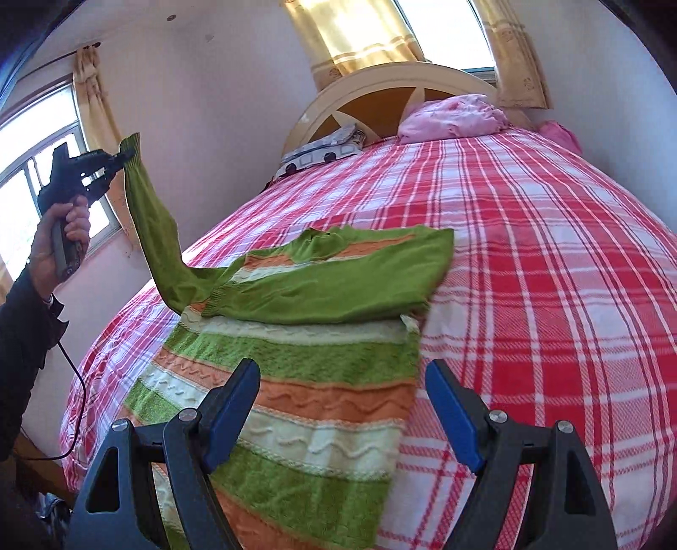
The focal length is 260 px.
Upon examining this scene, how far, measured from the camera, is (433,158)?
0.72 m

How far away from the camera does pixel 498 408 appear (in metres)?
0.14

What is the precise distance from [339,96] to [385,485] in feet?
6.35

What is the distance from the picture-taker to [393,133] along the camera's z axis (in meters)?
1.48

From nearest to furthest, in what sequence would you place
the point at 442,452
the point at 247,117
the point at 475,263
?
the point at 442,452, the point at 475,263, the point at 247,117

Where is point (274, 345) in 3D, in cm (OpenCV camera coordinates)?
(-7.0, 5.9, 26.8)

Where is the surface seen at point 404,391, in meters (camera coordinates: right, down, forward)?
(0.045, 0.071, 0.170)

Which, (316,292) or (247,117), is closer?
(316,292)

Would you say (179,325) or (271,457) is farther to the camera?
(179,325)

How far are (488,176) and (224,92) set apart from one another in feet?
7.65

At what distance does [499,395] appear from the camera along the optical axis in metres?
0.14

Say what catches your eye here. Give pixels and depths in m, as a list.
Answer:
- striped sweater [305,381]: 0.214 m
- arched headboard [380,89]: 1.289 m

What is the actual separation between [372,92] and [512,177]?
4.541 ft

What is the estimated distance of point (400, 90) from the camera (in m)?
1.25

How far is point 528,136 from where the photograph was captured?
0.76 m

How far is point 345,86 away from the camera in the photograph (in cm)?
134.1

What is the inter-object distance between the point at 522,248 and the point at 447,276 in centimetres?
11.3

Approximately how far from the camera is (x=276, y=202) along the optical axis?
3.179ft
